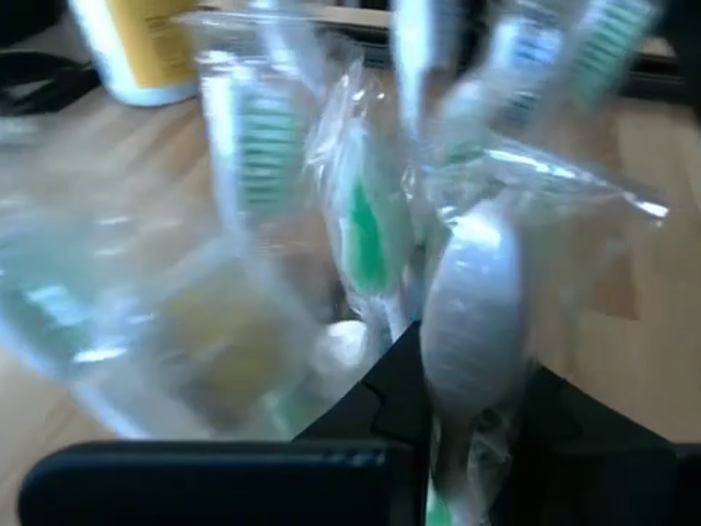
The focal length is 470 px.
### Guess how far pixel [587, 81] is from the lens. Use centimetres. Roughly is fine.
12 centimetres.

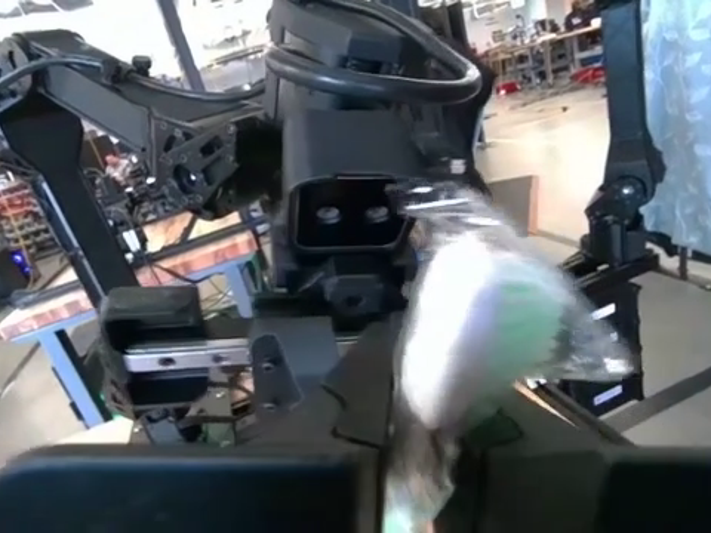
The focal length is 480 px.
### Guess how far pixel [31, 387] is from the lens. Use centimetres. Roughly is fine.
306 centimetres.

